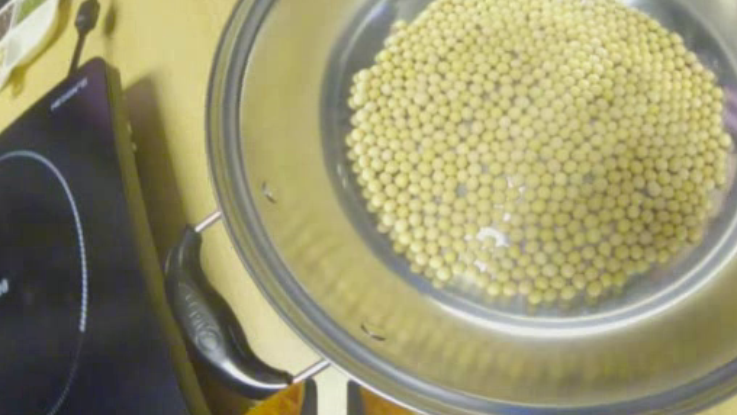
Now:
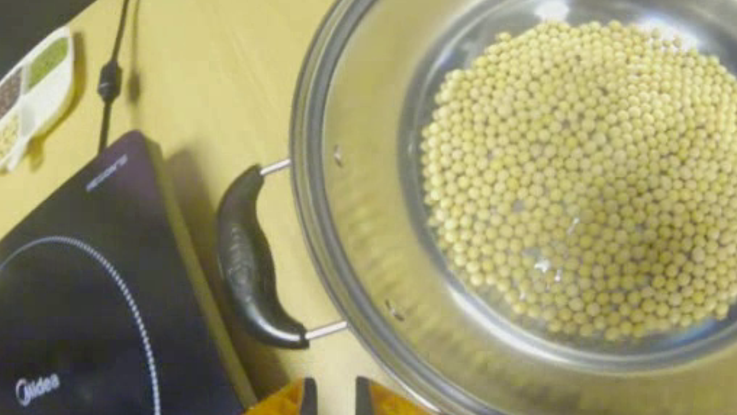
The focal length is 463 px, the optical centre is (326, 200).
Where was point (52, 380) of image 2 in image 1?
[3, 285]
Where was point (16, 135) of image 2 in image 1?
[1, 65]
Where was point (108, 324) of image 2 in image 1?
[54, 230]
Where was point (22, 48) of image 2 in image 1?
out of view
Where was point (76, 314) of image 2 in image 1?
[29, 222]
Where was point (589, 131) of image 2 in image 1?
[515, 78]
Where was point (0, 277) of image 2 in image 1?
out of view
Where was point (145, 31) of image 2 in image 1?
out of view
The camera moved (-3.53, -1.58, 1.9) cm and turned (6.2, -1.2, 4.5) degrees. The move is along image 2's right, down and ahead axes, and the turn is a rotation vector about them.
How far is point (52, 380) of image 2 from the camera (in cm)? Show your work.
Match in image 1: (3, 285)
Lens distortion: too large to triangulate
Depth by eye ≈ 20.8 cm
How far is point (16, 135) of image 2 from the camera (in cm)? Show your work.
Match in image 1: (1, 65)
Lens distortion: too large to triangulate
Depth by eye ≈ 38.2 cm
